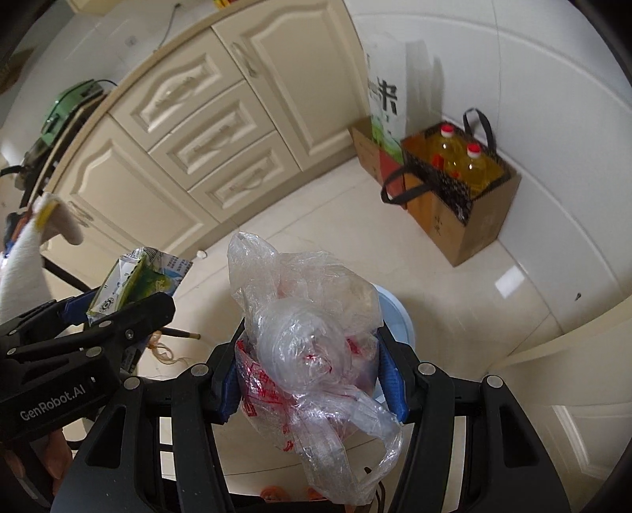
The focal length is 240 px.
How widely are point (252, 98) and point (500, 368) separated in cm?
103.5

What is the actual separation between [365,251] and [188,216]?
678 mm

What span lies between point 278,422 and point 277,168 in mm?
887

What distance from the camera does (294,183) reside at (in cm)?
94.9

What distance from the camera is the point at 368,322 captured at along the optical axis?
98mm

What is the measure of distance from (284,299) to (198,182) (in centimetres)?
83.7

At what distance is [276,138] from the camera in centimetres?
76.4

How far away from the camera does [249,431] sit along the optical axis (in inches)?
23.07

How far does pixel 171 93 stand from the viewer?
499 millimetres

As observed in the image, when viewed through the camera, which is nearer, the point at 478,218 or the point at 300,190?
the point at 478,218

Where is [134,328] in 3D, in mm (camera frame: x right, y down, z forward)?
(-81, 32, 88)

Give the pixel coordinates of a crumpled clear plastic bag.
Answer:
(308,339)

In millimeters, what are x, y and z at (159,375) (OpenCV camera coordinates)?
(-634, 488, 798)

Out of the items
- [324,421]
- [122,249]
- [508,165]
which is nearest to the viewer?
[324,421]

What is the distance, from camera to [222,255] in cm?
98.6

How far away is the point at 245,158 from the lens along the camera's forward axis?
780 millimetres

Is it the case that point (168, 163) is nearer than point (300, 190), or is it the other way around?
point (168, 163)

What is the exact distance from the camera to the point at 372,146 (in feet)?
2.31
